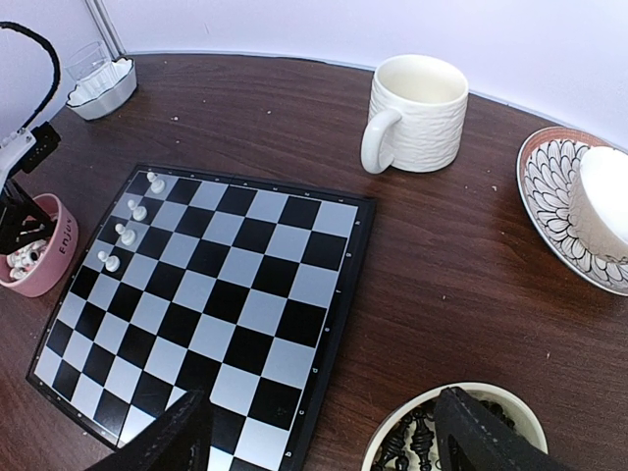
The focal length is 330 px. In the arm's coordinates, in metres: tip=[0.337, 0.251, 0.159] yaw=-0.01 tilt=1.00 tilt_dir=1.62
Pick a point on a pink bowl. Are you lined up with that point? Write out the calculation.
Pink bowl: at (53, 264)
Where the gripper would land if lowered vertically: (344, 420)
Error right in the image ≈ -0.309 m
Error up in the image ≈ 0.127 m
Image right, in the arm's axes = (cos(yaw), sin(yaw)) = (cos(-0.01), sin(-0.01)) = (1.000, -0.010)
Image up, in the arm's axes = (-sin(yaw), cos(yaw)) = (0.010, 1.000)
Move = error right × image right + error up × image up = -0.309 × (1.000, -0.010) + 0.127 × (0.010, 1.000) = (-0.308, 0.130) m
Target = tip + move = (0.337, 0.251) + (-0.308, 0.130) = (0.029, 0.381) m
Distance to move = √((-0.308)² + 0.130²) = 0.334 m
Lined up (within 0.02 m)? 0.334 ≥ 0.02, so no
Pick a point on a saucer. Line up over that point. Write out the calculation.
Saucer: at (550, 154)
Where the gripper would land if lowered vertically: (344, 420)
Error right in the image ≈ 0.249 m
Error up in the image ≈ 0.233 m
Image right, in the arm's axes = (cos(yaw), sin(yaw)) = (cos(-0.01), sin(-0.01)) = (1.000, -0.010)
Image up, in the arm's axes = (-sin(yaw), cos(yaw)) = (0.010, 1.000)
Move = error right × image right + error up × image up = 0.249 × (1.000, -0.010) + 0.233 × (0.010, 1.000) = (0.251, 0.231) m
Target = tip + move = (0.337, 0.251) + (0.251, 0.231) = (0.588, 0.482) m
Distance to move = √(0.251² + 0.231²) = 0.341 m
Lined up already (within 0.02 m)? 0.341 ≥ 0.02, so no
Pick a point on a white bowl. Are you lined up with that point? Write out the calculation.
White bowl: at (526, 422)
Where the gripper would land if lowered vertically: (344, 420)
Error right in the image ≈ 0.125 m
Error up in the image ≈ -0.020 m
Image right, in the arm's axes = (cos(yaw), sin(yaw)) = (cos(-0.01), sin(-0.01)) = (1.000, -0.010)
Image up, in the arm's axes = (-sin(yaw), cos(yaw)) = (0.010, 1.000)
Move = error right × image right + error up × image up = 0.125 × (1.000, -0.010) + (-0.020) × (0.010, 1.000) = (0.125, -0.021) m
Target = tip + move = (0.337, 0.251) + (0.125, -0.021) = (0.462, 0.230) m
Distance to move = √(0.125² + (-0.021)²) = 0.127 m
Lined up (within 0.02 m)? 0.127 ≥ 0.02, so no
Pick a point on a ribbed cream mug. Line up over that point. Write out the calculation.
Ribbed cream mug: at (419, 92)
Where the gripper would land if lowered vertically: (344, 420)
Error right in the image ≈ 0.098 m
Error up in the image ≈ 0.292 m
Image right, in the arm's axes = (cos(yaw), sin(yaw)) = (cos(-0.01), sin(-0.01)) = (1.000, -0.010)
Image up, in the arm's axes = (-sin(yaw), cos(yaw)) = (0.010, 1.000)
Move = error right × image right + error up × image up = 0.098 × (1.000, -0.010) + 0.292 × (0.010, 1.000) = (0.101, 0.291) m
Target = tip + move = (0.337, 0.251) + (0.101, 0.291) = (0.438, 0.542) m
Distance to move = √(0.101² + 0.291²) = 0.308 m
Lined up already (within 0.02 m)? 0.308 ≥ 0.02, so no
